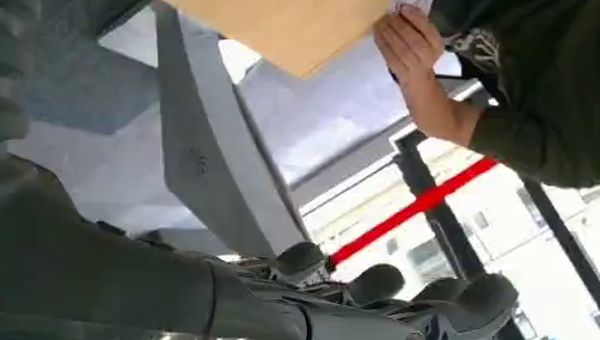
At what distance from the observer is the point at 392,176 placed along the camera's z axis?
3.618m

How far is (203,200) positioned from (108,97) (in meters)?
0.720

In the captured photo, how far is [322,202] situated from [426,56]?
3145 mm

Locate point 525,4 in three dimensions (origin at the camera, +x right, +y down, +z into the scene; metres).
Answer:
(0.410, -0.304, 0.888)

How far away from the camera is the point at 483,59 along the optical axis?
1054 millimetres

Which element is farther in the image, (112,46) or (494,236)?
(494,236)

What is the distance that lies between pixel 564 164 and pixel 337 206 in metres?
2.967

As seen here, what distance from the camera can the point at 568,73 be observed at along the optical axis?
82.4 cm

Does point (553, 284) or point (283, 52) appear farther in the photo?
point (553, 284)

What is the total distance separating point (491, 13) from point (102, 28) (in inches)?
44.30

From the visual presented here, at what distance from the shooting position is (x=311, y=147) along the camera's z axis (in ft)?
10.667

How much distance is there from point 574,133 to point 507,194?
246.6 centimetres

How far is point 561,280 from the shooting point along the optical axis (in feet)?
9.563

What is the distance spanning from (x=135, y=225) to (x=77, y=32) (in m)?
1.717

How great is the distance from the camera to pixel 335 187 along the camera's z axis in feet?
11.968

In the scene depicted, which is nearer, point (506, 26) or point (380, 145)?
point (506, 26)

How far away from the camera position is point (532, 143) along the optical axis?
0.840m

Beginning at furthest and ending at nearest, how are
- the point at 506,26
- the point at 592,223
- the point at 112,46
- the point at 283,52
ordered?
the point at 592,223, the point at 112,46, the point at 506,26, the point at 283,52

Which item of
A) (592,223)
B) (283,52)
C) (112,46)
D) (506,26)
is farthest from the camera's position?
(592,223)

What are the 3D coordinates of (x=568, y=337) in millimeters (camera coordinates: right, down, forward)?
(1579, 990, 2865)

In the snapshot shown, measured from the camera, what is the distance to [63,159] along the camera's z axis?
214.1cm

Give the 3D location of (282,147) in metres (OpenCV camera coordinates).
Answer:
(-0.089, -0.129, 3.043)

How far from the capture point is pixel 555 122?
2.765 ft
